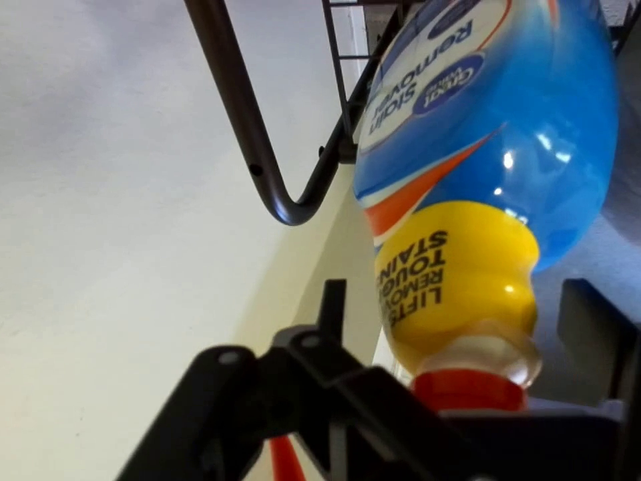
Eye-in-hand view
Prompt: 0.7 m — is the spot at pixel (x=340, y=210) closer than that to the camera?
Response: No

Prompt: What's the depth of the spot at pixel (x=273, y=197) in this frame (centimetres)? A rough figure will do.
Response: 25

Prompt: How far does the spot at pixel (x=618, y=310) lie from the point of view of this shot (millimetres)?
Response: 128

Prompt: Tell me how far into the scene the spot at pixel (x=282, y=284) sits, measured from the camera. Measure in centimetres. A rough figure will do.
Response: 107

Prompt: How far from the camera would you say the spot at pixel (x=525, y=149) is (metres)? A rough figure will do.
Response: 0.14

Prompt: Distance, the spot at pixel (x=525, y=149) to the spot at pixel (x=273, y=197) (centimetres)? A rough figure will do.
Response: 14

